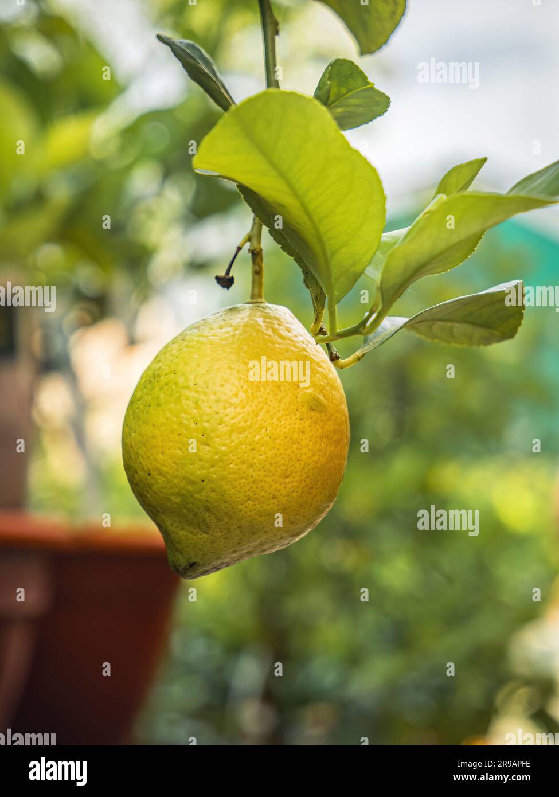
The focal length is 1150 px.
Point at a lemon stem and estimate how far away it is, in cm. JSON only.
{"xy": [257, 262], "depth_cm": 37.6}
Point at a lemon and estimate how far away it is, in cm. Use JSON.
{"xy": [237, 438], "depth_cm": 35.3}
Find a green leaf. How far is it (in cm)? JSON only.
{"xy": [301, 183], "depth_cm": 32.4}
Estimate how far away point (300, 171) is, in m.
0.321
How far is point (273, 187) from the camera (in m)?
0.326
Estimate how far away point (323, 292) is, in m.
0.359
